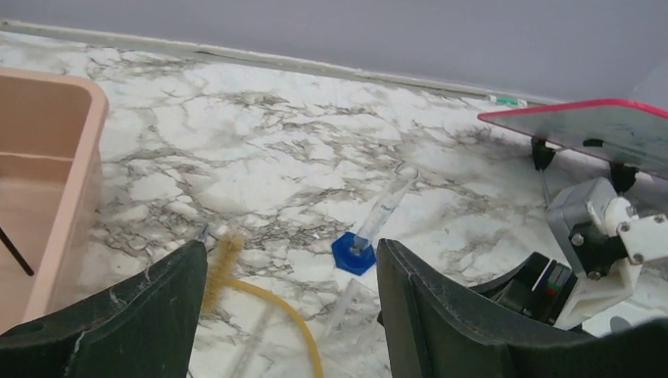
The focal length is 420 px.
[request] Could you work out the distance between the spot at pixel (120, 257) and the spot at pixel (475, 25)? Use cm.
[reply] 63.2
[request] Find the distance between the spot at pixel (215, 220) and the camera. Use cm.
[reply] 49.2
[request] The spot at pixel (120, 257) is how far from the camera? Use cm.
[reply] 43.5
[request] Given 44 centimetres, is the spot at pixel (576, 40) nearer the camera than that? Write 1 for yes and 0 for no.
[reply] 0
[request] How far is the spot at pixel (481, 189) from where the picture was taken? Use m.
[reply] 0.648
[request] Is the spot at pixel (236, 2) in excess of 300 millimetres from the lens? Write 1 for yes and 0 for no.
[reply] 1
